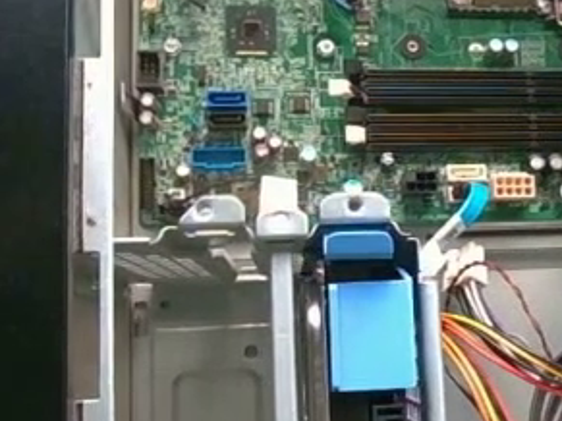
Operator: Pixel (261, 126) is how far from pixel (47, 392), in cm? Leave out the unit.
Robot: 18.7
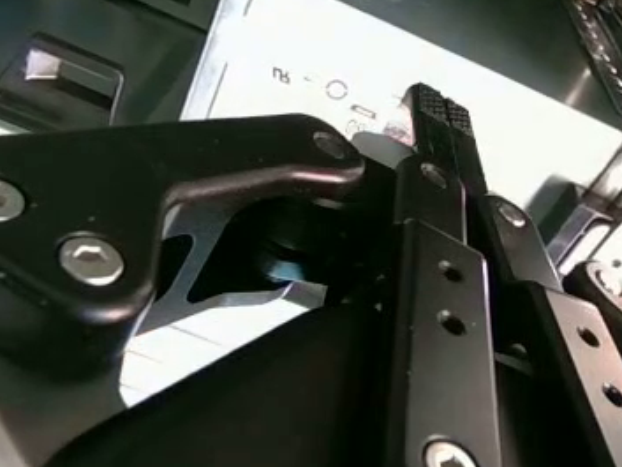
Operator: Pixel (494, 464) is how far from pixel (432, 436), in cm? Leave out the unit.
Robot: 0.7
